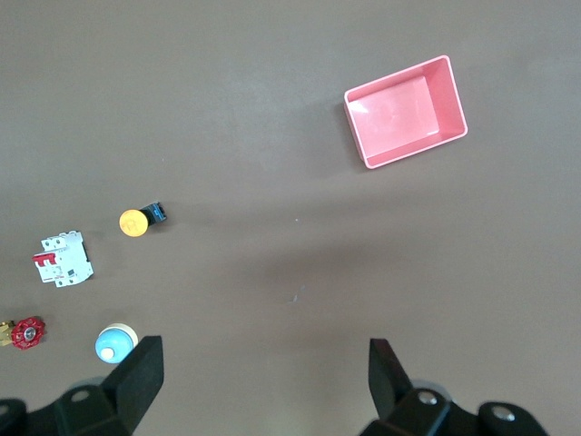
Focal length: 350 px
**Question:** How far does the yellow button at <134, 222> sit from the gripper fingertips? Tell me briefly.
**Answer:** 0.391m away.

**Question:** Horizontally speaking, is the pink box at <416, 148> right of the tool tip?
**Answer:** yes

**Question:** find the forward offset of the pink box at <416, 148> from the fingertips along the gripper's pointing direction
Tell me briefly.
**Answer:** It's 0.363m.

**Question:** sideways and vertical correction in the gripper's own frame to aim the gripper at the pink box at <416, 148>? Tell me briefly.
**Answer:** Shift 0.194m right and 0.122m up.

